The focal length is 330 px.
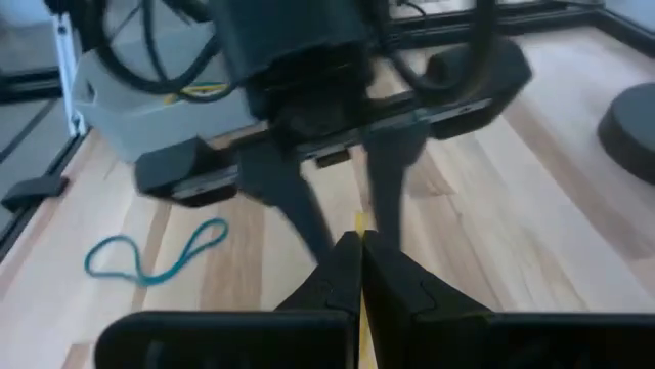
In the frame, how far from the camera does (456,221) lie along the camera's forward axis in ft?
0.898

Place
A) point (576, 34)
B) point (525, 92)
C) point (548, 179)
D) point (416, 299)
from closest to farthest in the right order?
point (416, 299), point (548, 179), point (525, 92), point (576, 34)

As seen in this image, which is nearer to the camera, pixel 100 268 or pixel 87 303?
pixel 87 303

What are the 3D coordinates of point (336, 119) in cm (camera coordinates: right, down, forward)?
(0.3, -3.2, 15.6)

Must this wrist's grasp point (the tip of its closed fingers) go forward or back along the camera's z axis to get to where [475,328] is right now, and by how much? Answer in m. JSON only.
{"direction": "back", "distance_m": 0.071}

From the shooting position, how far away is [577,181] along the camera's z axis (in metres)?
0.292

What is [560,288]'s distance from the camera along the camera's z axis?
8.96 inches

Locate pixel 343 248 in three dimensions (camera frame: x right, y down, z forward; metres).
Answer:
(0.004, 0.017, 0.090)

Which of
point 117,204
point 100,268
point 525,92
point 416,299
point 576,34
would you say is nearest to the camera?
point 416,299

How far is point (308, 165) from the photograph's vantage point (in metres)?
0.337

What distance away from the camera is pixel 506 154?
12.76 inches

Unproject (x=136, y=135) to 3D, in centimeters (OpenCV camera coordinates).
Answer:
(-19.9, -5.3, 34.0)

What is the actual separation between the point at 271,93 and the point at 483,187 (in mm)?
225

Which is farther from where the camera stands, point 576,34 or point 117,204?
point 576,34

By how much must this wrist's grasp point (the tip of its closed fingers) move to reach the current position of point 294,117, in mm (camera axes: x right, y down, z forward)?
(-27, -51, 44)

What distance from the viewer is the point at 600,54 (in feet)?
1.430

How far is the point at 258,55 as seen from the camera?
0.113 meters

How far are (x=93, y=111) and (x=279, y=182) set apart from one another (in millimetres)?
266

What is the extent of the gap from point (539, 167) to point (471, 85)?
216mm

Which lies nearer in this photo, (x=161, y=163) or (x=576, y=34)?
(x=161, y=163)

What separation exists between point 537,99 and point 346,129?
329mm

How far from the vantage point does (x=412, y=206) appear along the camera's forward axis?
0.948 feet

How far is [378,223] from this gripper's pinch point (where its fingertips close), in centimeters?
4.5

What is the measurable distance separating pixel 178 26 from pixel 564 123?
0.465 m

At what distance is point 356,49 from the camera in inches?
5.22

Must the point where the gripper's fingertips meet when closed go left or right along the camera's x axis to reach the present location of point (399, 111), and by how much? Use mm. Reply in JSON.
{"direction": "right", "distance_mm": 23}

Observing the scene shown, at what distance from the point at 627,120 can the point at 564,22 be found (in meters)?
0.279
